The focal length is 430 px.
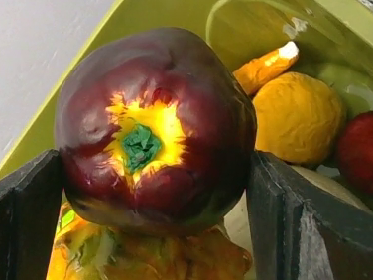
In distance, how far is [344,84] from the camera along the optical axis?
273 millimetres

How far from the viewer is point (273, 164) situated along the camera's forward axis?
0.127m

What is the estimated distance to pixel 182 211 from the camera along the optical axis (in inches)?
4.56

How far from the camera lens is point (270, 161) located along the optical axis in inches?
5.11

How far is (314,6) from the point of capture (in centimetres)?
16.0

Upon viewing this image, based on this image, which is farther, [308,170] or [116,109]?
[308,170]

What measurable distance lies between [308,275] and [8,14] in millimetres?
291

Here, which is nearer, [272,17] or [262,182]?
[262,182]

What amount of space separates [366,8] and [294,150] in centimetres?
11.5

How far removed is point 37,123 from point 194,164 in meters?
0.161

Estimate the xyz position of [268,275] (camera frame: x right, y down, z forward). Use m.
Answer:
(0.022, 0.036, 0.119)

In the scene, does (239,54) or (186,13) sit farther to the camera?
(239,54)

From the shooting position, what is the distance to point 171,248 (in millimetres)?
144

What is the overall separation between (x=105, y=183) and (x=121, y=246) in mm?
31

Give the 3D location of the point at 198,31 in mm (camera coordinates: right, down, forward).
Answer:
(7, -63, 250)

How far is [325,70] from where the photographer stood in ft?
0.922

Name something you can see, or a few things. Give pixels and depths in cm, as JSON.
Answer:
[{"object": "yellow fruit", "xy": [300, 114], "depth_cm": 24.1}, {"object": "maroon round fruit", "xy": [157, 129], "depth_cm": 11.5}]

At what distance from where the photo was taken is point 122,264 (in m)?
0.136
